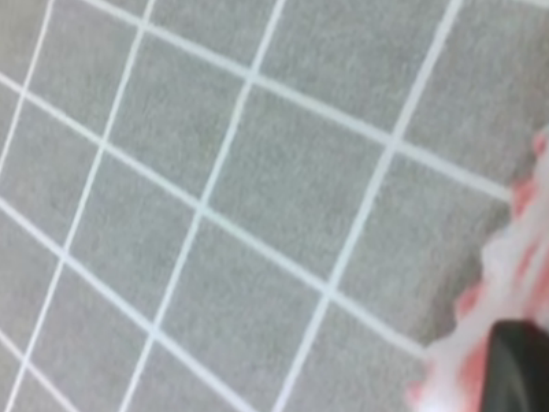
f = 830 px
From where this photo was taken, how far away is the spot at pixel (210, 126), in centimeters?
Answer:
22.4
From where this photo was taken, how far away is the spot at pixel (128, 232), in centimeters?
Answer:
24.1
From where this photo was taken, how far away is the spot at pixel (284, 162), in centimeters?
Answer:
20.9
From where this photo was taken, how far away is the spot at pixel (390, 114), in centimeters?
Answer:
19.2
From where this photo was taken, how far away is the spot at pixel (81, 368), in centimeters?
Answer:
24.9
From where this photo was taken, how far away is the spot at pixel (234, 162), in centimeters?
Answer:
21.9
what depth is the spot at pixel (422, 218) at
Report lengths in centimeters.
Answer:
18.6
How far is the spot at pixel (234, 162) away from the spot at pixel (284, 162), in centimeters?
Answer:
1.6
